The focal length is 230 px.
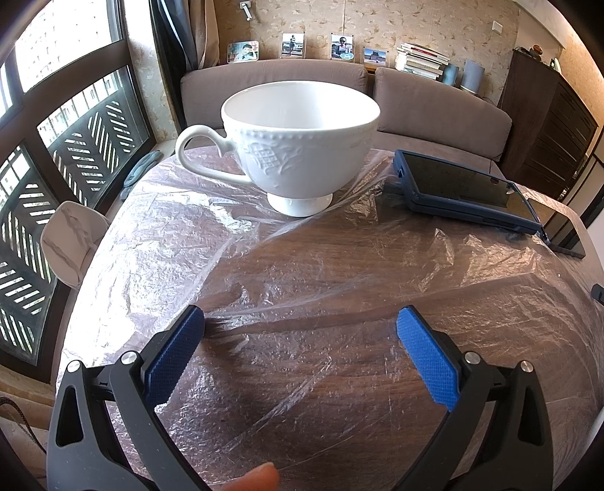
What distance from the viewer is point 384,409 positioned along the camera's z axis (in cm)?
8.0

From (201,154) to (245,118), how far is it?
0.097 m

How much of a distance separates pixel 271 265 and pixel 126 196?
3.364ft

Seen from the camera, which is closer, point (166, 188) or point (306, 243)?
point (306, 243)

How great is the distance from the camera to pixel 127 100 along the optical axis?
2.459 feet

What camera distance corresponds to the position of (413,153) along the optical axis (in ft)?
0.552

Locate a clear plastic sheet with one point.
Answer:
(302, 264)

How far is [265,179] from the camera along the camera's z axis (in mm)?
107

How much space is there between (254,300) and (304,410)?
2.28 inches

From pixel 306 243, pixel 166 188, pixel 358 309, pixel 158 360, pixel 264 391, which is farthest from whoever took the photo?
pixel 166 188

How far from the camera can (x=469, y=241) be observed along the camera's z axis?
13.3 cm

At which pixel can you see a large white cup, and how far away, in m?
(298,143), 0.084 m

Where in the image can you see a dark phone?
(563, 238)

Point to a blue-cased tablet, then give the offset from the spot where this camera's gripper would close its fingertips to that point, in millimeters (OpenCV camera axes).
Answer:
[464,189], offset (131, -80, 15)

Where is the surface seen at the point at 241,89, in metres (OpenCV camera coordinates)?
(-0.273, -0.732, 0.873)

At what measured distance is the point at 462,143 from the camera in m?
0.951

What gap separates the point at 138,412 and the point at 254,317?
0.235ft

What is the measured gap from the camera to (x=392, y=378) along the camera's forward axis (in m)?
0.088

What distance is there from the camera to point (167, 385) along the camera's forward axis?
63 mm

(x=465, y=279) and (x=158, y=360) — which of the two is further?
(x=465, y=279)

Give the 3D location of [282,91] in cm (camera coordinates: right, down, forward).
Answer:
(-1.1, -10.1, 12.5)
